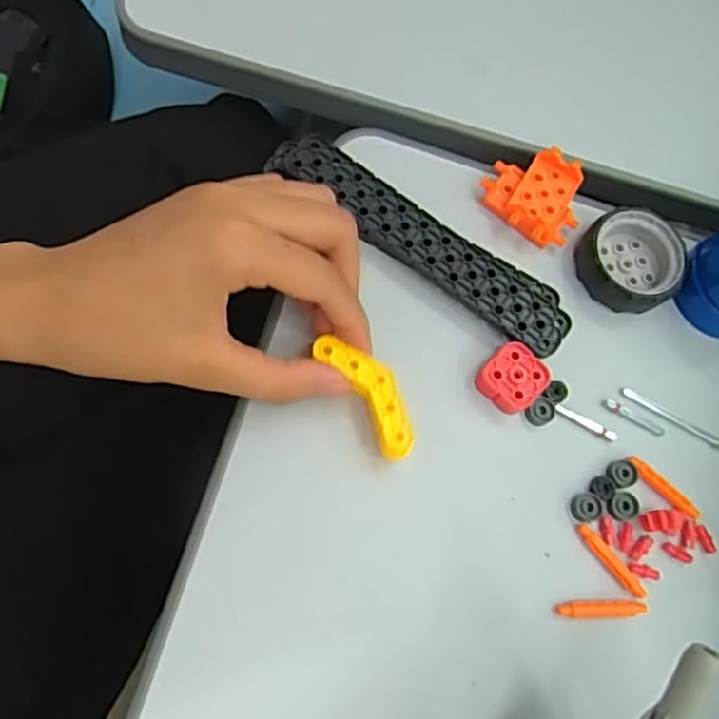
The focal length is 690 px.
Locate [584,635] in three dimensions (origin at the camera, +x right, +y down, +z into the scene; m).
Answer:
(0.092, 0.113, 0.283)

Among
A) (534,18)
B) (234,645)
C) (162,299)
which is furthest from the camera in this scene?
(534,18)

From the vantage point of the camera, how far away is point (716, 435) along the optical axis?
319mm

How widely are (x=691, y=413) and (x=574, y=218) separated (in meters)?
0.108

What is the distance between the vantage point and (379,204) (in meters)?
0.320

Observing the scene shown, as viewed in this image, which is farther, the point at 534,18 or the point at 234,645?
the point at 534,18

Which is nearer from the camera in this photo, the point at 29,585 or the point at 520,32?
the point at 29,585

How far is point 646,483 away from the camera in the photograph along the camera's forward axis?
0.994 feet

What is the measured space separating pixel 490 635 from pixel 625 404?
0.121 m

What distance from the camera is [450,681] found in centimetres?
27.2

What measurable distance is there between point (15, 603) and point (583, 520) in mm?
323

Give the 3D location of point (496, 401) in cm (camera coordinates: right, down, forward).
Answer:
(6.0, 1.9, 30.3)

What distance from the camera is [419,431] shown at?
0.993 ft

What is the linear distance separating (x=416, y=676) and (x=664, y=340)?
19.2 cm

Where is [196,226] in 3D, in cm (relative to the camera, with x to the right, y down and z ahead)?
(-5.7, -4.6, 24.1)

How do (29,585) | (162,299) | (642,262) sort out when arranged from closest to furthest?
(162,299)
(642,262)
(29,585)

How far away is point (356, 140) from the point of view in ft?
1.125

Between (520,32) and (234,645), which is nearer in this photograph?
(234,645)

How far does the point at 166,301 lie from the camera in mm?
243

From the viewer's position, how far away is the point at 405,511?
0.962ft

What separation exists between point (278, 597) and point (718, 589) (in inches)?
7.39

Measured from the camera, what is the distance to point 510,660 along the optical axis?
10.89 inches

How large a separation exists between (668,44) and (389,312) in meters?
0.356
